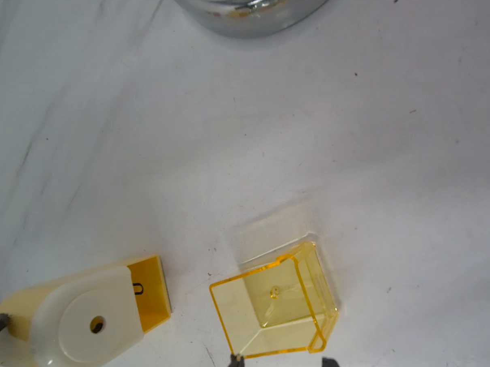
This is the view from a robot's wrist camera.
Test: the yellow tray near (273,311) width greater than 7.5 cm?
Nope.
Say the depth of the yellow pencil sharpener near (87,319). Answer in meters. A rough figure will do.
0.14 m.
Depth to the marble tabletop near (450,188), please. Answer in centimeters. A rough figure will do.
13 cm.
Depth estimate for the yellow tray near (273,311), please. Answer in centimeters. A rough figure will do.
18 cm.
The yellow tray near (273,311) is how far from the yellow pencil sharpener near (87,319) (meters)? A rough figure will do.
0.10 m.
